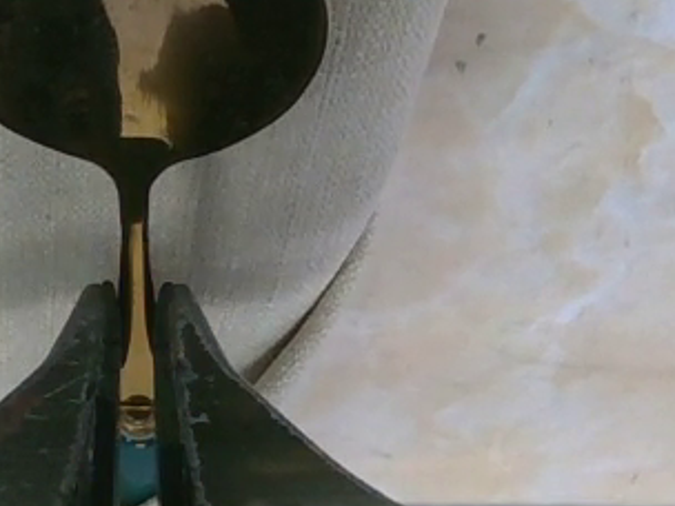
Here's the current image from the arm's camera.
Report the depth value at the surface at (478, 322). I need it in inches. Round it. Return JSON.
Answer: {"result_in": 9}
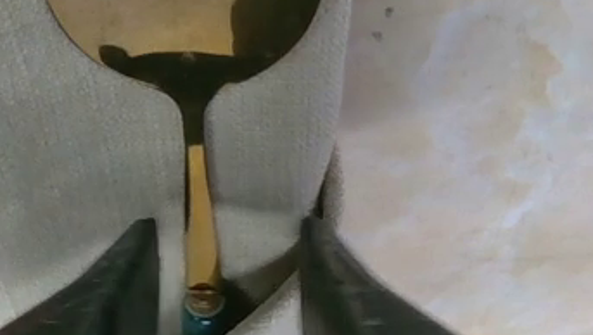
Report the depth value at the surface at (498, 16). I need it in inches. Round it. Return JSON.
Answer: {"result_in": 6}
